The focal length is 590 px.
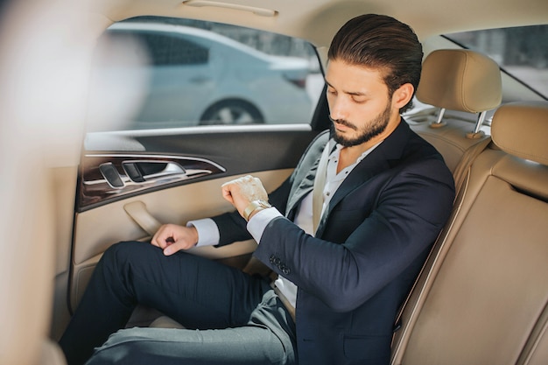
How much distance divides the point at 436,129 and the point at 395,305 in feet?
2.05

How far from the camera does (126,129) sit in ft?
6.97

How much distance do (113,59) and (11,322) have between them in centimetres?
419

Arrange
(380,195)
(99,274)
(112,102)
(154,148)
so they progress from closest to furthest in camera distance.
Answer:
(380,195)
(99,274)
(154,148)
(112,102)

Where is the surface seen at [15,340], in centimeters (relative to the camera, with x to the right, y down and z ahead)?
(-37, 23, 85)

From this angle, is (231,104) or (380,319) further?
(231,104)

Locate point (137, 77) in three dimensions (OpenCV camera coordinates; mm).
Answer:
(-1177, -902, 5098)

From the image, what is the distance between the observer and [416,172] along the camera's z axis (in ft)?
4.70

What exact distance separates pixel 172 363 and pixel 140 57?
399 cm

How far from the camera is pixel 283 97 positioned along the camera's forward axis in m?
5.54

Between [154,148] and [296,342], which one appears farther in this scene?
[154,148]

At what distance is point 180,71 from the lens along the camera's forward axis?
500 centimetres

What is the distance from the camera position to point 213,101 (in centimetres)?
500

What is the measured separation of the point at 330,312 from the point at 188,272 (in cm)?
48

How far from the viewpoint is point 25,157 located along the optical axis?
84cm

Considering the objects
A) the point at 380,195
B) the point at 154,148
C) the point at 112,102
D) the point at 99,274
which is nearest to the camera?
the point at 380,195

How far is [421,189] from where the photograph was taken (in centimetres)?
141

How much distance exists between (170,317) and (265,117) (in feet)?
11.8

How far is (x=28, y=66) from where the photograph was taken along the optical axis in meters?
0.84

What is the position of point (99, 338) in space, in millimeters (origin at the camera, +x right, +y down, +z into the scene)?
(-477, 425, 1620)

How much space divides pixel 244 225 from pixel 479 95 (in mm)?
803

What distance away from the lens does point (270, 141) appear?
2.24m

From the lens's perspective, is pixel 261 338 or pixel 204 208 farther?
pixel 204 208
